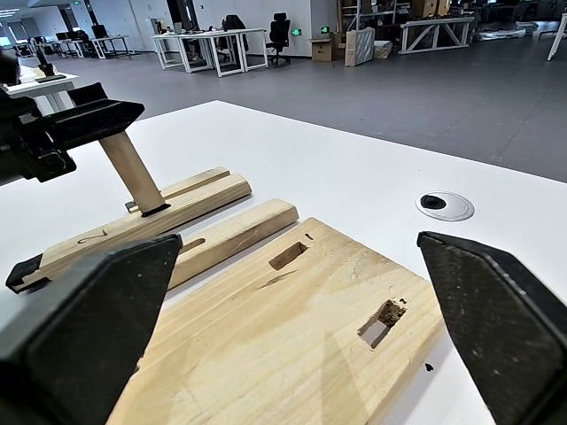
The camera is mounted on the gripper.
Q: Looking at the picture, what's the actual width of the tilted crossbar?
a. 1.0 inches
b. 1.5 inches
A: a. 1.0 inches
